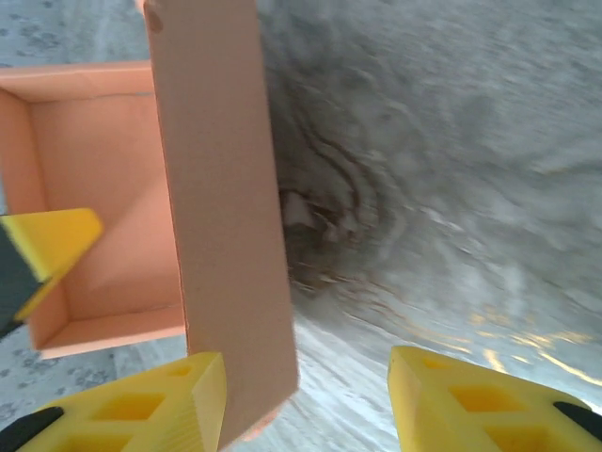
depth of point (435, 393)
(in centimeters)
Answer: Point (435, 393) sits about 6.6 centimeters away.
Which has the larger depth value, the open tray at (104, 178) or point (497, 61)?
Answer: The open tray at (104, 178) is further away.
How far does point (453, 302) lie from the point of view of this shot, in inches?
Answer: Point (453, 302) sits about 5.0 inches away.
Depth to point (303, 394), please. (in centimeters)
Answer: Maybe 20.5 centimeters.
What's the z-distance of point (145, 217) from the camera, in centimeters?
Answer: It's about 21.7 centimeters away.
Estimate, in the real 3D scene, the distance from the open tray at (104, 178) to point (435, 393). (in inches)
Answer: Around 8.2 inches, point to point.
